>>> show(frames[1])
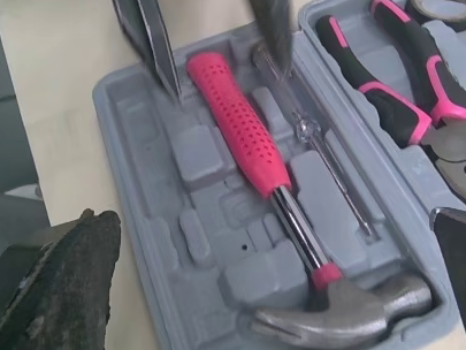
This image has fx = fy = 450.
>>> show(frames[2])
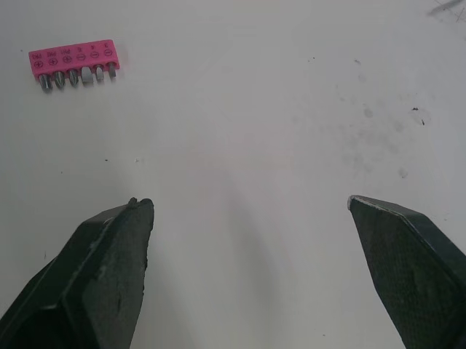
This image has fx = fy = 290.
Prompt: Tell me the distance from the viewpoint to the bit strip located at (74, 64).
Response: 158mm

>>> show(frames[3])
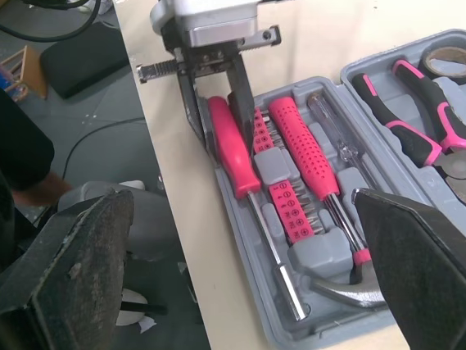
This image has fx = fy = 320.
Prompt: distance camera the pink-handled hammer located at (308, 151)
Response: 244mm

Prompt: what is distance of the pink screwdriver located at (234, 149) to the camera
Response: 236mm

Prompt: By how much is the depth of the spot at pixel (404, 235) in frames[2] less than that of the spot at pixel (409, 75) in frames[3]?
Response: 196mm

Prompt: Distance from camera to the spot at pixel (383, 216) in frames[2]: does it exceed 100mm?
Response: no

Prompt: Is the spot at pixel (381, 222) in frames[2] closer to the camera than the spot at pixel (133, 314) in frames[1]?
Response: yes

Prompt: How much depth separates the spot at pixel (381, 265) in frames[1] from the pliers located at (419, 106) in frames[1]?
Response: 42mm

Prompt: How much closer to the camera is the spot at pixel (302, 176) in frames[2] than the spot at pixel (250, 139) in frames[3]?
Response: 69mm

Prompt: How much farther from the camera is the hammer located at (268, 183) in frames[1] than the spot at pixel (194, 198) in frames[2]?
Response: 60mm

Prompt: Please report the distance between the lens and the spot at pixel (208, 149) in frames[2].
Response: 164mm

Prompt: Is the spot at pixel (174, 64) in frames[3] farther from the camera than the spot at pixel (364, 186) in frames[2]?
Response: yes

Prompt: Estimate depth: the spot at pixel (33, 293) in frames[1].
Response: 63mm

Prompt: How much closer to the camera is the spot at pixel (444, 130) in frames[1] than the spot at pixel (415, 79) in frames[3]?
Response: 44mm

